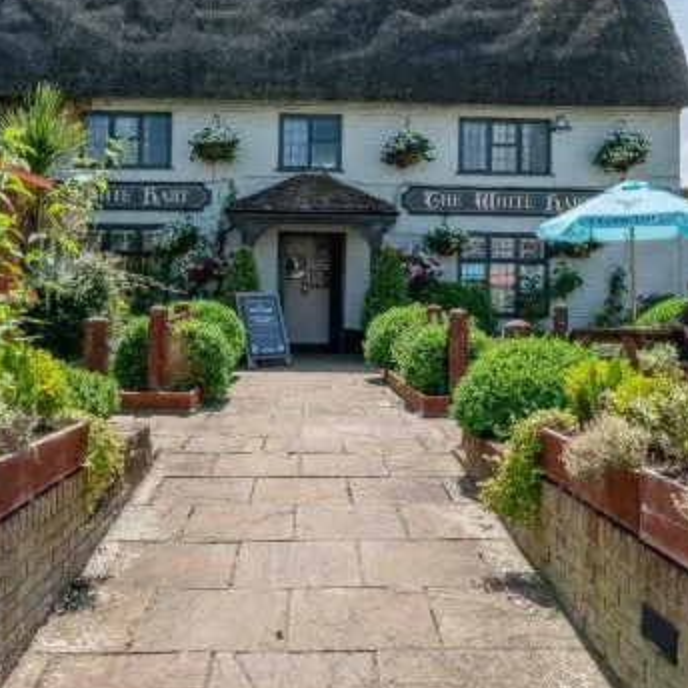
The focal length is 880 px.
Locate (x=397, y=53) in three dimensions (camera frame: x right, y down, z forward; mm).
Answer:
(1006, -5529, 16394)

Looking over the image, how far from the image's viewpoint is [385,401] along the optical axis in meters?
10.1

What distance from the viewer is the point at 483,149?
16561 millimetres

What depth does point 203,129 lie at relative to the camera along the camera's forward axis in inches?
639

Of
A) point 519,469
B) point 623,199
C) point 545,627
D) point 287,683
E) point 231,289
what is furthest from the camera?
point 231,289

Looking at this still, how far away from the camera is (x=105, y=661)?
3574 millimetres

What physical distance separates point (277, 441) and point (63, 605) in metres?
3.54

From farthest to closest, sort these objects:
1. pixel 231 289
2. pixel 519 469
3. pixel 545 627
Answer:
pixel 231 289, pixel 519 469, pixel 545 627

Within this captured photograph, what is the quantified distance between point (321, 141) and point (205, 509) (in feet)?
39.5

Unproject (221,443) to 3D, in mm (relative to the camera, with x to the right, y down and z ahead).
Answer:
(-1038, 825, 7466)

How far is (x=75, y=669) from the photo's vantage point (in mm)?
3503

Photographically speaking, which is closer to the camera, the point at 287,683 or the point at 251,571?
the point at 287,683

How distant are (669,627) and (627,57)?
15.2m

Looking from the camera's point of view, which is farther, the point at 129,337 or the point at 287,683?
the point at 129,337

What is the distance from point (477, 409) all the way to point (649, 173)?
40.5ft

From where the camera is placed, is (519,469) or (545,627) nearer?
(545,627)

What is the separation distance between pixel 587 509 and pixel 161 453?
3994 mm

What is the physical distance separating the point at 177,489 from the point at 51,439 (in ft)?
6.63

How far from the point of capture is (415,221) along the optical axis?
16318 mm

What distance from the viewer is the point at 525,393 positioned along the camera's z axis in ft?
18.1

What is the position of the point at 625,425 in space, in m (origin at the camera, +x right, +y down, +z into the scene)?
(1.16, 0.33, 3.70)

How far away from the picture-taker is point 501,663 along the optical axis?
11.9ft

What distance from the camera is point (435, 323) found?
10.8 m
